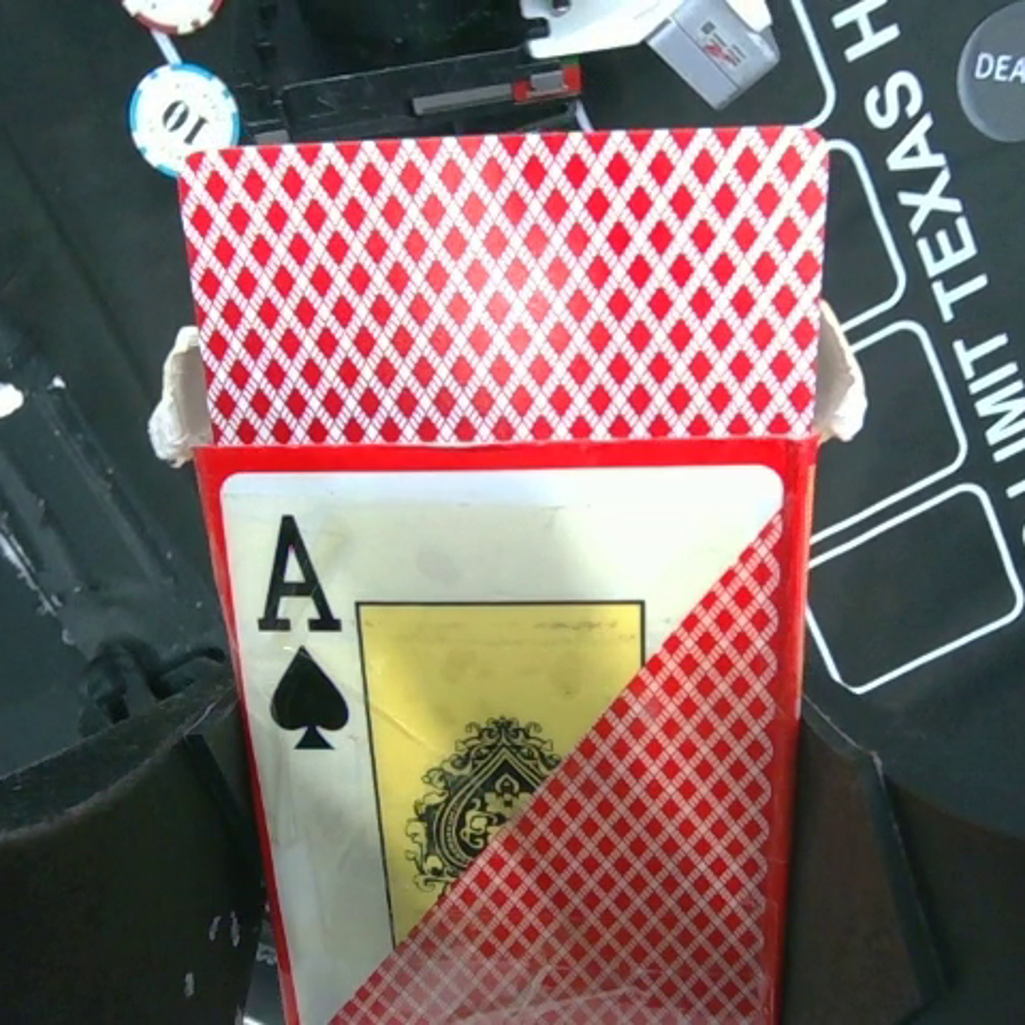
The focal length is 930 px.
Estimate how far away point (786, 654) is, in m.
0.097
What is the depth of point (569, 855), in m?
0.104
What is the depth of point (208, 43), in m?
0.336
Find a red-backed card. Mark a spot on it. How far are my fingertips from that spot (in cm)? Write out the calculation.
Where the fingertips would meet: at (521, 640), depth ≈ 14.9 cm
Red-backed card: at (515, 603), depth ≈ 9.8 cm
Forward = object depth − fingertip depth = 9.8 − 14.9 = -5.1 cm
Right of the fingertips ≈ 0.0 cm
Down from the fingertips ≈ -1.0 cm
Straight-line distance = √(forward² + right² + down²) = √((-5.1)² + 0.0² + (-1.0)²) = 5.2 cm
